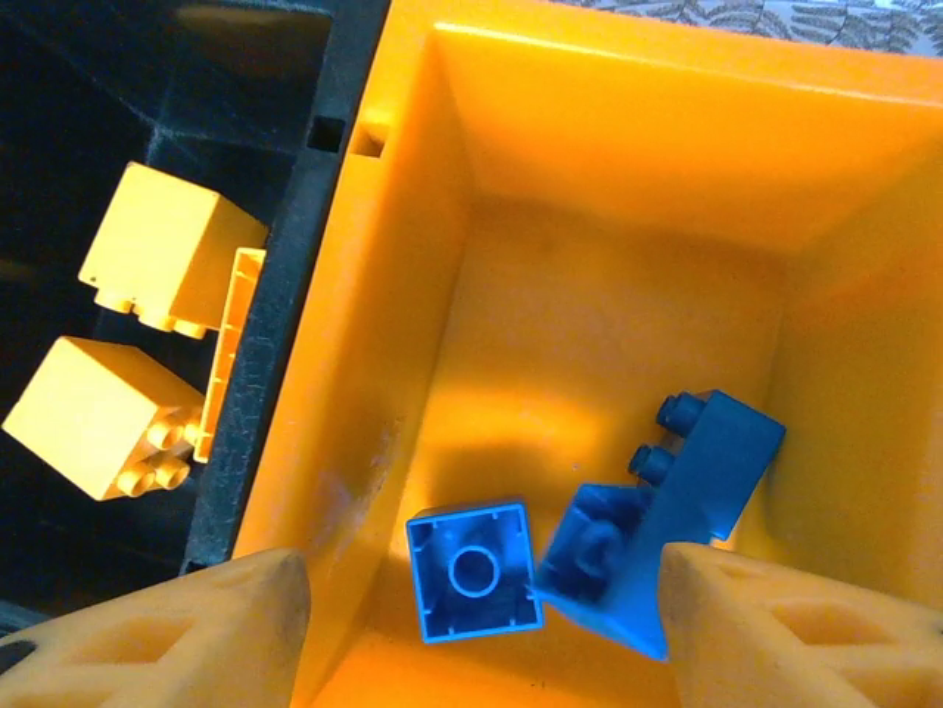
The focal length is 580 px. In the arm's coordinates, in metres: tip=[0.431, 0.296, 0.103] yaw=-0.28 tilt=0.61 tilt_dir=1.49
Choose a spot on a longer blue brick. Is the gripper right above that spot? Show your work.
Longer blue brick: at (707, 457)
Going straight down, the gripper lands at: (511, 525)
Error right in the image ≈ 0.048 m
Error up in the image ≈ 0.016 m
Image right, in the arm's axes = (cos(yaw), sin(yaw)) = (cos(-0.28), sin(-0.28)) = (0.961, -0.276)
Image up, in the arm's axes = (-sin(yaw), cos(yaw)) = (0.276, 0.961)
Move = error right × image right + error up × image up = 0.048 × (0.961, -0.276) + 0.016 × (0.276, 0.961) = (0.051, 0.002) m
Target = tip + move = (0.431, 0.296) + (0.051, 0.002) = (0.482, 0.298) m
Length of the move = √(0.051² + 0.002²) = 0.051 m
Lined up (within 0.02 m)? 0.051 ≥ 0.02, so no
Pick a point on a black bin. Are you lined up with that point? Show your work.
Black bin: at (295, 280)
Going straight down, the gripper lands at: (511, 525)
Error right in the image ≈ -0.036 m
Error up in the image ≈ 0.052 m
Image right, in the arm's axes = (cos(yaw), sin(yaw)) = (cos(-0.28), sin(-0.28)) = (0.961, -0.276)
Image up, in the arm's axes = (-sin(yaw), cos(yaw)) = (0.276, 0.961)
Move = error right × image right + error up × image up = -0.036 × (0.961, -0.276) + 0.052 × (0.276, 0.961) = (-0.020, 0.060) m
Target = tip + move = (0.431, 0.296) + (-0.020, 0.060) = (0.411, 0.356) m
Length of the move = √((-0.020)² + 0.060²) = 0.063 m
Lined up (within 0.02 m)? 0.063 ≥ 0.02, so no
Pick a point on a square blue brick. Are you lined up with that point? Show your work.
Square blue brick: at (472, 568)
Going straight down, the gripper lands at: (511, 525)
Error right in the image ≈ -0.011 m
Error up in the image ≈ -0.012 m
Image right, in the arm's axes = (cos(yaw), sin(yaw)) = (cos(-0.28), sin(-0.28)) = (0.961, -0.276)
Image up, in the arm's axes = (-sin(yaw), cos(yaw)) = (0.276, 0.961)
Move = error right × image right + error up × image up = -0.011 × (0.961, -0.276) + (-0.012) × (0.276, 0.961) = (-0.014, -0.008) m
Target = tip + move = (0.431, 0.296) + (-0.014, -0.008) = (0.417, 0.288) m
Length of the move = √((-0.014)² + (-0.008)²) = 0.016 m
Lined up (within 0.02 m)? 0.016 < 0.02, so yes
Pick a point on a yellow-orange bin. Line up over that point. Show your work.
Yellow-orange bin: at (619, 148)
Going straight down, the gripper lands at: (511, 525)
Error right in the image ≈ 0.031 m
Error up in the image ≈ 0.089 m
Image right, in the arm's axes = (cos(yaw), sin(yaw)) = (cos(-0.28), sin(-0.28)) = (0.961, -0.276)
Image up, in the arm's axes = (-sin(yaw), cos(yaw)) = (0.276, 0.961)
Move = error right × image right + error up × image up = 0.031 × (0.961, -0.276) + 0.089 × (0.276, 0.961) = (0.054, 0.077) m
Target = tip + move = (0.431, 0.296) + (0.054, 0.077) = (0.485, 0.373) m
Length of the move = √(0.054² + 0.077²) = 0.094 m
Lined up to begin with (within 0.02 m)? 0.094 ≥ 0.02, so no
